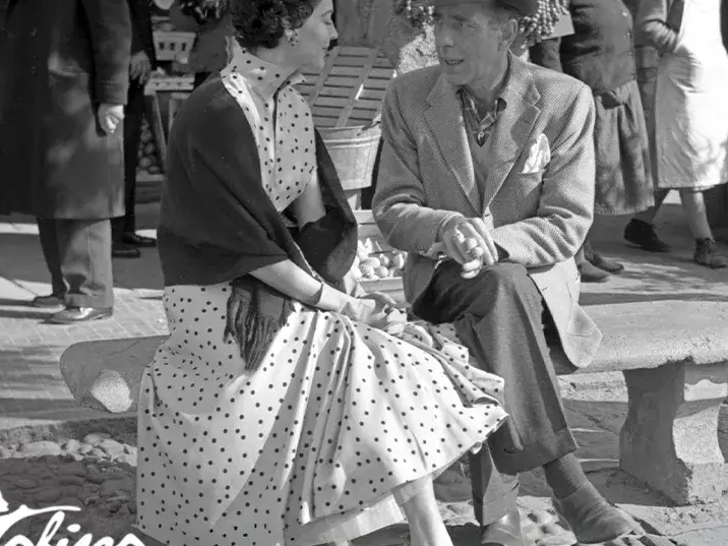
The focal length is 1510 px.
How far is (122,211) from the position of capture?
6685 mm

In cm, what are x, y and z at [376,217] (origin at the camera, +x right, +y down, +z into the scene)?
(4, -17, 446)

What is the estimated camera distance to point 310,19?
3955 millimetres

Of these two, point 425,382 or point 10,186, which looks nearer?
point 425,382

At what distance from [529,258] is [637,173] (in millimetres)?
3735

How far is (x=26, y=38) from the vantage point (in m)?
6.49

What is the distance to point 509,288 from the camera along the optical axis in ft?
13.4

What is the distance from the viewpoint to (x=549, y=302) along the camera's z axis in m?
4.26

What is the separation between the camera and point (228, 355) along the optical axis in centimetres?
385

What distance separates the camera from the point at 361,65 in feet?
23.0

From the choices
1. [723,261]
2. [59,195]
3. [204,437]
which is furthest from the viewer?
[723,261]

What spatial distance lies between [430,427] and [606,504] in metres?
0.68

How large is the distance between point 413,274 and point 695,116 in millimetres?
4087

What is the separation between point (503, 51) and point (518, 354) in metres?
0.95

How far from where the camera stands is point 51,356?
6149 millimetres

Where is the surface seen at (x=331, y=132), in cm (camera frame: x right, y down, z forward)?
(-14, -60, 651)

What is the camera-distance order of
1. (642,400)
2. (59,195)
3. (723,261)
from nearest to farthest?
1. (642,400)
2. (59,195)
3. (723,261)

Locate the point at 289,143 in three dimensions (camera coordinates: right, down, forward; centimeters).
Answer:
(-20, -34, 399)

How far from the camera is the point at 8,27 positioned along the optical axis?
657 centimetres

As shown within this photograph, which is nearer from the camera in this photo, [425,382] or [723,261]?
[425,382]

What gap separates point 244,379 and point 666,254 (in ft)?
16.7

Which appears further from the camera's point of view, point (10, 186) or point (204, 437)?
point (10, 186)

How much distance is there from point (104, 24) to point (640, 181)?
2.97 metres
